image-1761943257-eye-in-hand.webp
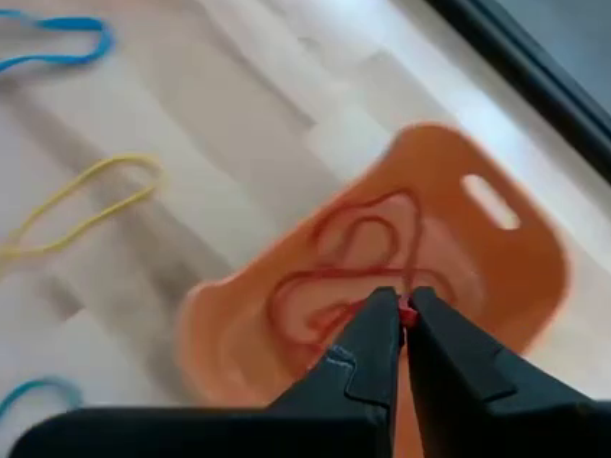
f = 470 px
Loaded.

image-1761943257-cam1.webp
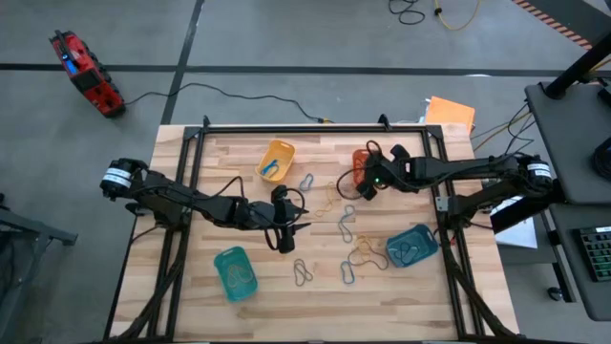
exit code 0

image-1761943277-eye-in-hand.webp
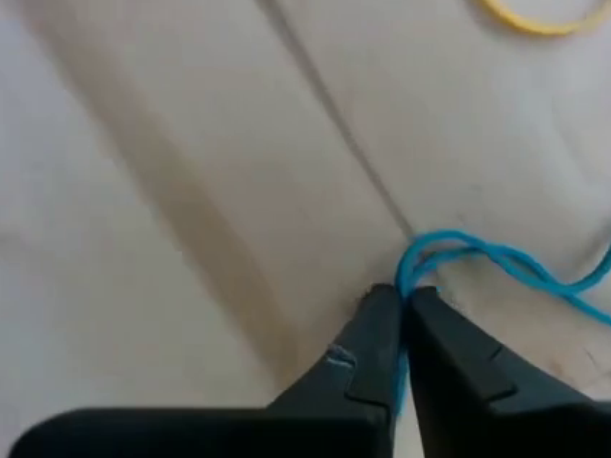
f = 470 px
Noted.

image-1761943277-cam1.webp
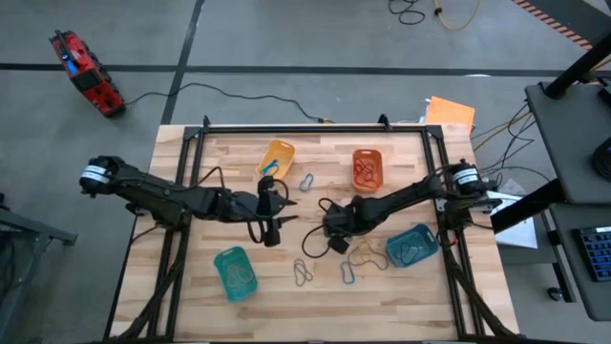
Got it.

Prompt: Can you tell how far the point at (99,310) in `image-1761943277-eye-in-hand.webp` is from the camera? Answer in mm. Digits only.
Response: 113

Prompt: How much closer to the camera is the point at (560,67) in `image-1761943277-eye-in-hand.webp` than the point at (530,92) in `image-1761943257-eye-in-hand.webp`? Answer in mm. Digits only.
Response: 188

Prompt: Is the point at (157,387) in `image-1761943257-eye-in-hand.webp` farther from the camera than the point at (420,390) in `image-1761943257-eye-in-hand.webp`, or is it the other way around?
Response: point at (157,387) in `image-1761943257-eye-in-hand.webp`

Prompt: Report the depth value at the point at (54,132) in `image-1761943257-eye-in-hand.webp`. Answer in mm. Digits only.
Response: 242

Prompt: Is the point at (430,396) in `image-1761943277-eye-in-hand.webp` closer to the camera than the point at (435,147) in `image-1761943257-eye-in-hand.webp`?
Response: Yes.

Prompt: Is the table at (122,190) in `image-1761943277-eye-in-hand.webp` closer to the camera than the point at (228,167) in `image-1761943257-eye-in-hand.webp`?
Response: Yes.

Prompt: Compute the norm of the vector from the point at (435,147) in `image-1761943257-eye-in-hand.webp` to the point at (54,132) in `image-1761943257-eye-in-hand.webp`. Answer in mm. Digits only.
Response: 183

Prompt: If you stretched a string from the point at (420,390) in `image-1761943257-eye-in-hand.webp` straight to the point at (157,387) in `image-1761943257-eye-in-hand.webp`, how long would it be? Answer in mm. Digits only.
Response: 156

